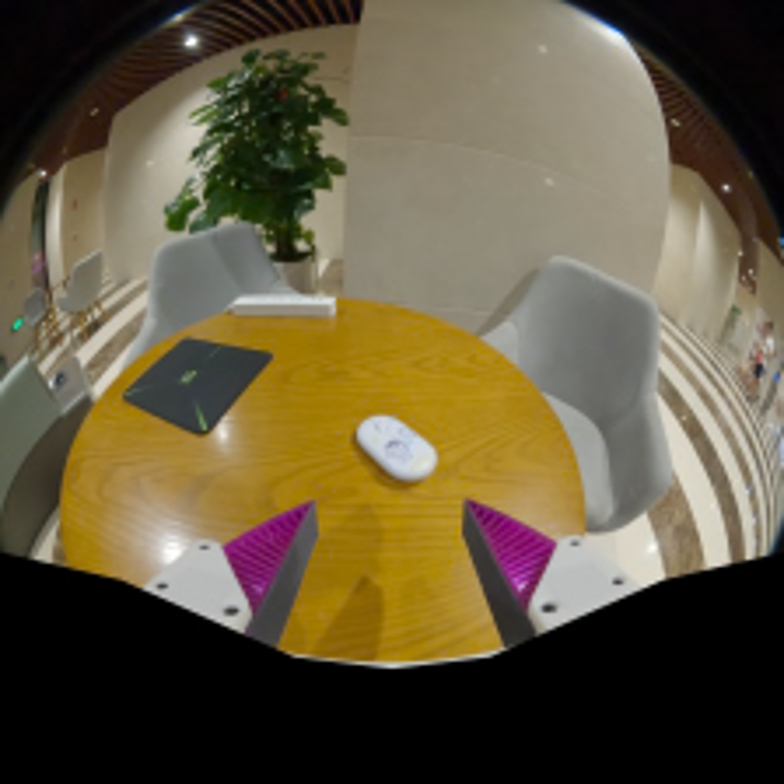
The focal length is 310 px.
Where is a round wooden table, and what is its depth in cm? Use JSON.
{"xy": [211, 474], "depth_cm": 30.7}
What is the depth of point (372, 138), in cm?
71.4
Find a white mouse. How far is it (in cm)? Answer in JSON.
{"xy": [397, 446], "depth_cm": 33.7}
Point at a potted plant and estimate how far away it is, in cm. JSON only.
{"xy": [264, 159], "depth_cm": 102.1}
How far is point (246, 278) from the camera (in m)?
1.097
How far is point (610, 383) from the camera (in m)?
0.863
